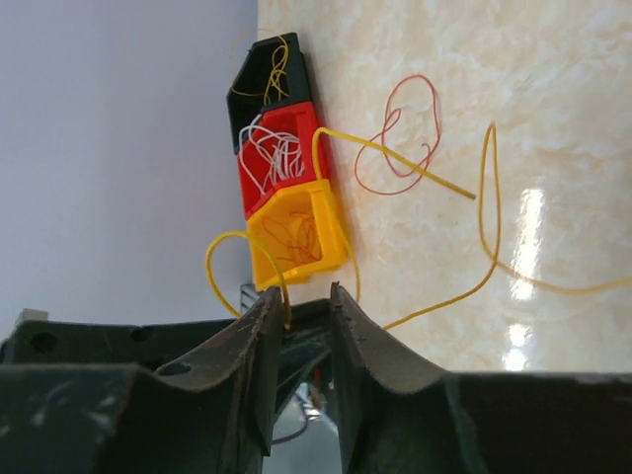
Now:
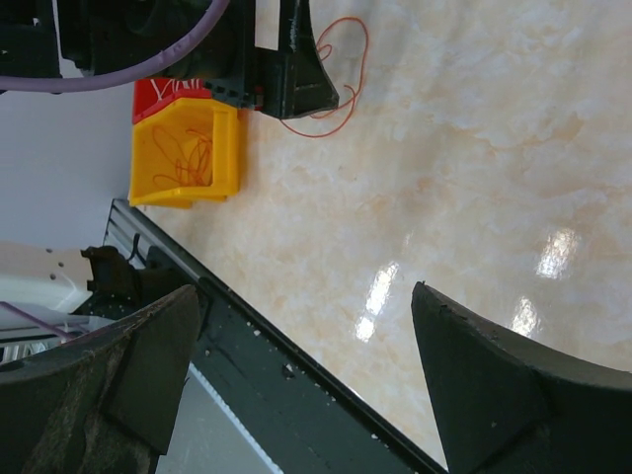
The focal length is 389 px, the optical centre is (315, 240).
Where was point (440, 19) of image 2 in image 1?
[501, 51]
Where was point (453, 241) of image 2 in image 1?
[582, 265]
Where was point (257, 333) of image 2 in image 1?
hidden
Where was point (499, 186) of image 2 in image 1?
[618, 197]
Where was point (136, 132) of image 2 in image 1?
[250, 226]
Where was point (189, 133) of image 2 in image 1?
[292, 216]
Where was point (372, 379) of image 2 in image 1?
hidden
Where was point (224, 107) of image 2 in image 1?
[318, 186]
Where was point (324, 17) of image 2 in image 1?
[387, 83]
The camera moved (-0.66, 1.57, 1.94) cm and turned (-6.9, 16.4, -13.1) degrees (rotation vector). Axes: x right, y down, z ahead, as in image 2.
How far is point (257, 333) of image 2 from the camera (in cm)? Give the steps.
Match in image 1: hidden, so can't triangulate
Estimated depth ≈ 47.2 cm
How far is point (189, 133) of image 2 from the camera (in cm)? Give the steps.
Match in image 1: (292, 216)
Lens distortion: small
Without the rotation = (292, 216) rotated by (6.9, -16.4, 13.1) degrees = (187, 147)
Shift in y = 147 - 133 = 14 px
Pixels from centre = 147 - 240 = -93 px
Depth = (focal length * move down - pixels from centre * move ahead) / shift = (389 * 1.57 - (-93) * 1.94) / 14 = (610.73 - (-180.42)) / 14 = 791.15 / 14 = 56.5 cm
